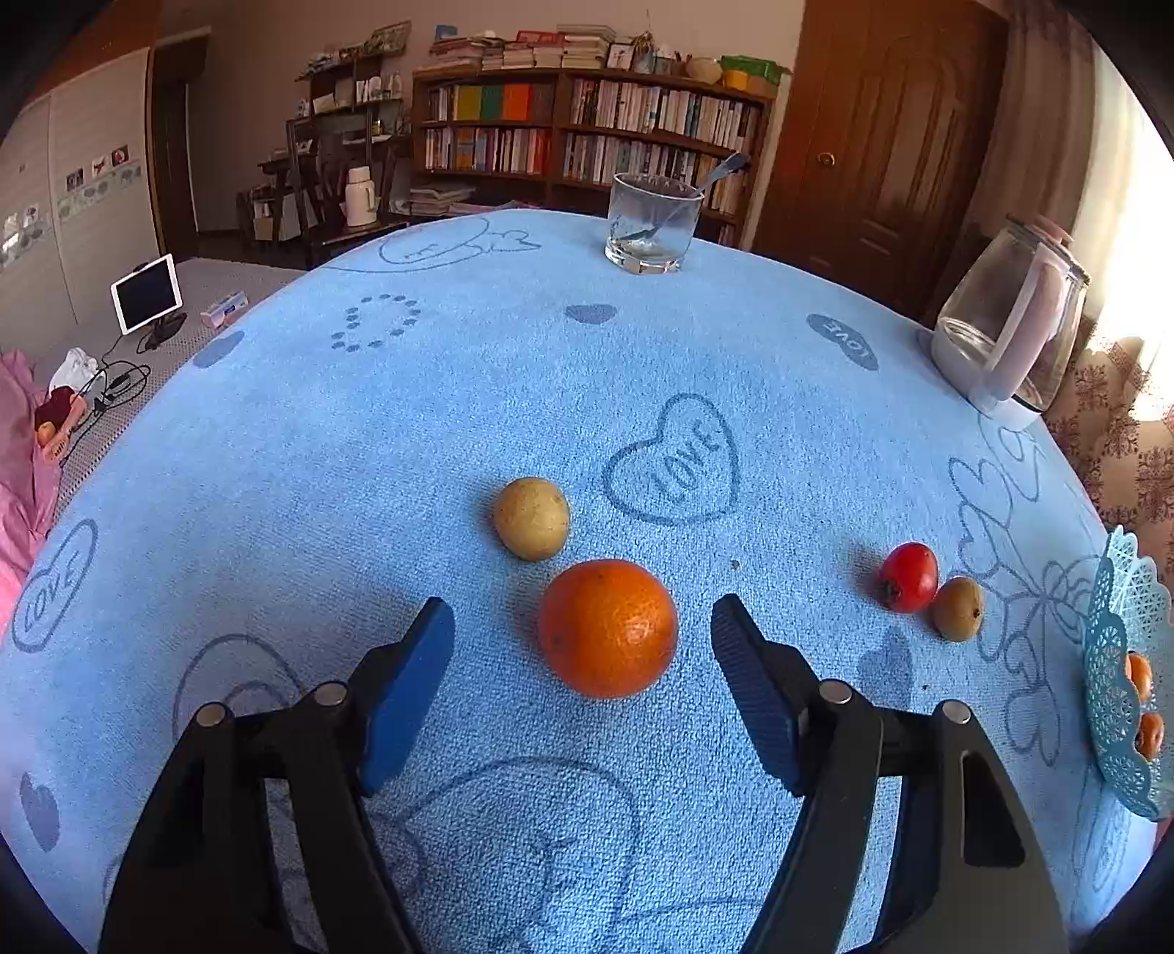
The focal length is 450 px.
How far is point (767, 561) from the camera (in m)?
0.163
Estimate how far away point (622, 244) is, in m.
0.338
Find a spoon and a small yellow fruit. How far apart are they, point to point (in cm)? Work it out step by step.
Spoon: pixel (735, 160), depth ≈ 24.8 cm
Small yellow fruit: pixel (532, 514), depth ≈ 14.2 cm
Gap across the image ≈ 27.1 cm
Depth gap = 24.8 - 14.2 = 10.6 cm
Distance = sqrt(gap across the image^2 + depth gap^2) = sqrt(27.1^2 + 10.6^2) = 29.1 cm
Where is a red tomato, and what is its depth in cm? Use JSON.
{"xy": [907, 574], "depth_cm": 14.2}
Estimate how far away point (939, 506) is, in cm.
19.5
